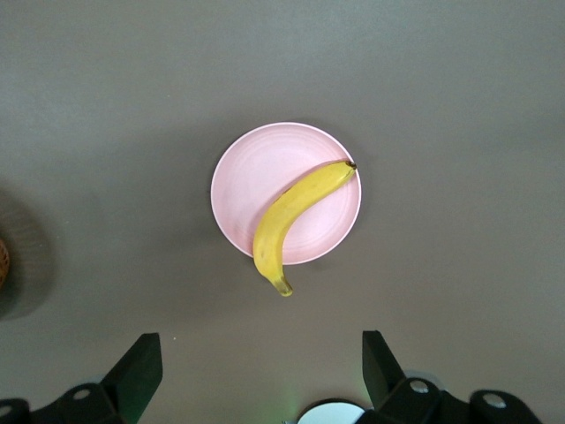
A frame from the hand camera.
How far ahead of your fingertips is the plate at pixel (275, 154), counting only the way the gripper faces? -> The plate at pixel (275, 154) is 0.295 meters ahead.
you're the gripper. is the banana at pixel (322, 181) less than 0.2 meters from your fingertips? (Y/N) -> N
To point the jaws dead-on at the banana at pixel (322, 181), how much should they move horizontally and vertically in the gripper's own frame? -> Shift 0.061 meters to the right and 0.068 meters up.
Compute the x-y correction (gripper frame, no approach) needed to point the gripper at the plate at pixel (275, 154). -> To center the plate at pixel (275, 154) on the tool axis, the gripper moves 0.002 meters to the right and 0.103 meters up.
